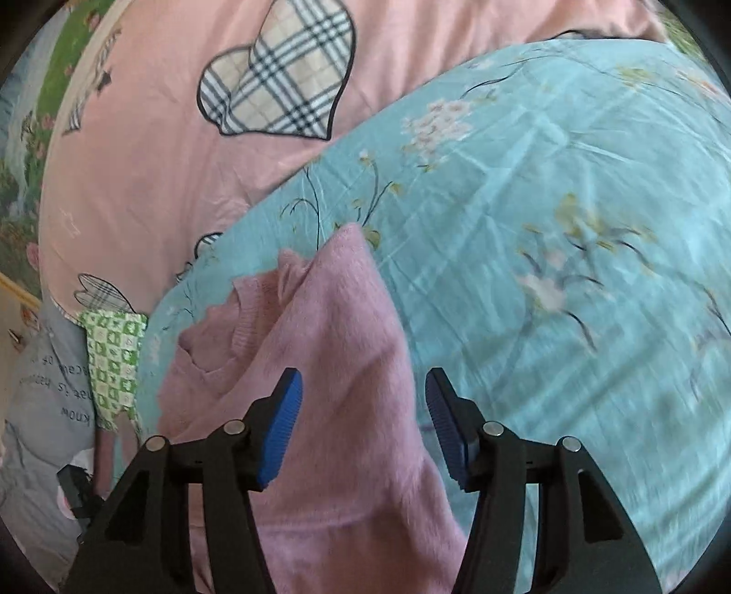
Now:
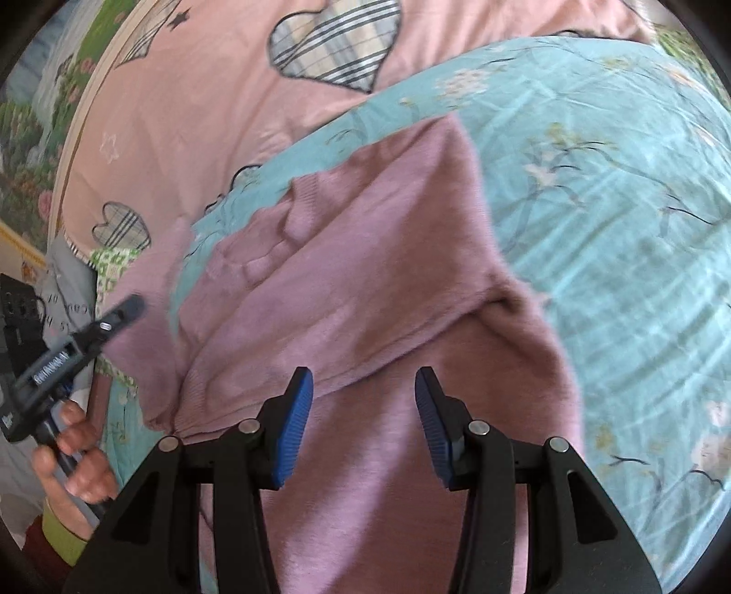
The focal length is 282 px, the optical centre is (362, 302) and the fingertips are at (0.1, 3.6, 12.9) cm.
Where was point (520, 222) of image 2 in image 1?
[505, 370]
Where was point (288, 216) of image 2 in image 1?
[234, 331]
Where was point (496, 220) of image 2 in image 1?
[473, 362]
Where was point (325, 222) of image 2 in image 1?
[279, 330]
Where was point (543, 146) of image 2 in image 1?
[551, 241]
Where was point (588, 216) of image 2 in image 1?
[599, 364]
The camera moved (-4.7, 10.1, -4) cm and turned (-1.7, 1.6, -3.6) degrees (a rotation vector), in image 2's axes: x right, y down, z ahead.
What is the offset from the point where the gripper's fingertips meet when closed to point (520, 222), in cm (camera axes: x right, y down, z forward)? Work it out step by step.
In image 1: (505, 370)
Lens distortion: too large to triangulate
Depth by eye ≈ 18.5 cm
Right of the camera ≈ 12.1 cm
Down from the camera ≈ -6.2 cm
Offset = (right, down, depth) - fingertips = (12.1, -6.2, 18.5) - (0.1, 3.6, 12.9) = (12.0, -9.8, 5.6) cm
Would the fingertips close on that exact spot? no
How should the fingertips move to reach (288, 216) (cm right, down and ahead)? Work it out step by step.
In image 1: (234, 331)
Lens distortion: small
Without the rotation = (234, 331) rotated by (1.7, -1.6, 3.6) degrees = (223, 314)
Parallax in y = 314 - 216 = 98 px
Pixels from centre = 314 - 302 = 12 px
Depth = (focal length * move down - pixels from centre * move ahead) / parallax = (282 * 10.1 - 12 * (-4)) / 98 = (2848.2 - (-48)) / 98 = 2896.2 / 98 = 29.6 cm
Right of the camera ≈ -8.2 cm
Down from the camera ≈ -9.6 cm
Offset = (right, down, depth) - fingertips = (-8.2, -9.6, 29.6) - (0.1, 3.6, 12.9) = (-8.3, -13.2, 16.7) cm
Would the fingertips close on that exact spot? no
